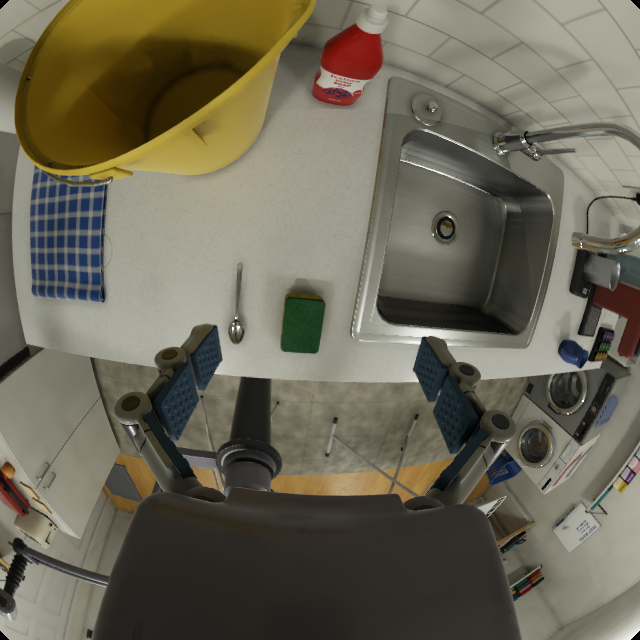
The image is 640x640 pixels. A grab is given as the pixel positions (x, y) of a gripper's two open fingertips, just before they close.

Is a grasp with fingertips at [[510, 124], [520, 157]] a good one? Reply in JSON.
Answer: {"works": true}

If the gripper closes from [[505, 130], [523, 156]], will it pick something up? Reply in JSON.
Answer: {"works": true}

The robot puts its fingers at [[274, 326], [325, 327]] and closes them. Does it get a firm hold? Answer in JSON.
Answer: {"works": true}

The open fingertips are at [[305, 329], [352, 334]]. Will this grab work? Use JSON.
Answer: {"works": false, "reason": "finger_hits_object"}

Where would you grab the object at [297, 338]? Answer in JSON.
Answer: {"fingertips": [[276, 319], [325, 323]]}

